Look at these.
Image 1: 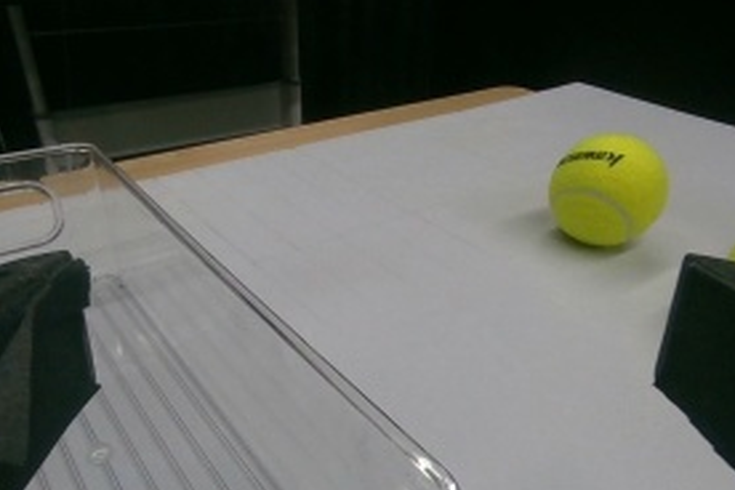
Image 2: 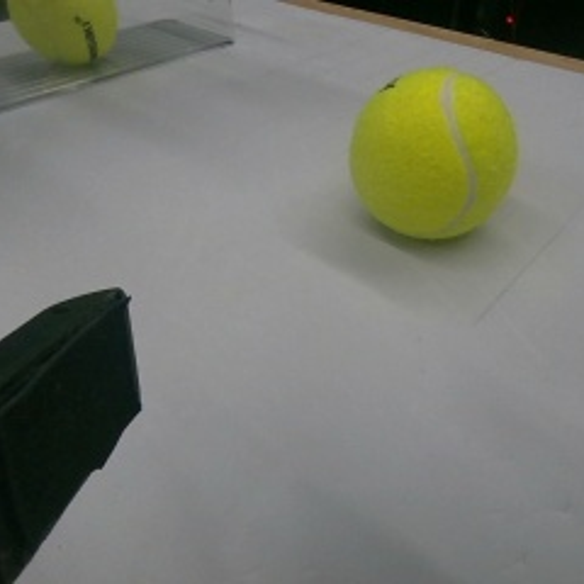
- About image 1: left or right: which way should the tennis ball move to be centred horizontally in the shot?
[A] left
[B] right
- [A]
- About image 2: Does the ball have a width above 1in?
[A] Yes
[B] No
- [A]
